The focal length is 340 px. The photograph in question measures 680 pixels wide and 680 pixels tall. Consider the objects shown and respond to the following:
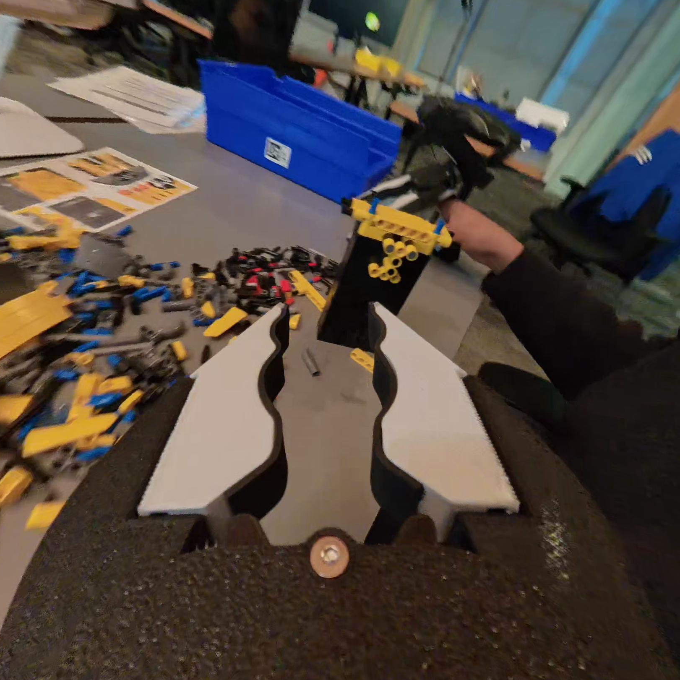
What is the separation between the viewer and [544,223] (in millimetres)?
1874

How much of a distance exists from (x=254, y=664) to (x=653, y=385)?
337 millimetres

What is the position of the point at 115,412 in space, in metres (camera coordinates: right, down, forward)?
(-0.131, 0.042, 0.193)

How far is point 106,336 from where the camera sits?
227 mm

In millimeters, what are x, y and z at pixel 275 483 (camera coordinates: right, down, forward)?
(-14, 31, 73)

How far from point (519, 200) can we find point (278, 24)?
3.935 m

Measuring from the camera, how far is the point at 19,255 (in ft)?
0.811

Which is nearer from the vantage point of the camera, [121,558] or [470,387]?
[121,558]

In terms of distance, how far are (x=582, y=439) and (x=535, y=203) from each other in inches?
218.16

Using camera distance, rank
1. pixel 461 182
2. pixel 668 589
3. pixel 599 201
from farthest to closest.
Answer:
pixel 599 201
pixel 461 182
pixel 668 589

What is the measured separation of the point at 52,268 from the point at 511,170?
1.664 m

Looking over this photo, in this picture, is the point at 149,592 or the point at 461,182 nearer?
the point at 149,592

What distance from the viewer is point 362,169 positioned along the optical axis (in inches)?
19.32

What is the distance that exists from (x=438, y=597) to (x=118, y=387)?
213 millimetres

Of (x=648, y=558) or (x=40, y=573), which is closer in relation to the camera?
(x=40, y=573)

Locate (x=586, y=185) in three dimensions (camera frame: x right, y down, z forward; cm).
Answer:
(146.1, -92.2, 205.4)

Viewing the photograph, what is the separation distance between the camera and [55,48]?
2846 mm

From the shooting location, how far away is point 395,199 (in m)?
0.492

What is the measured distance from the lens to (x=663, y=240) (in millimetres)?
1682

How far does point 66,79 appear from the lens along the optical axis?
540 mm

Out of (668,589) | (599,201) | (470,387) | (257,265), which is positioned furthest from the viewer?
(599,201)

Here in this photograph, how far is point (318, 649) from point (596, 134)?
6.769m

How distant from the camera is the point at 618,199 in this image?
1.932 m
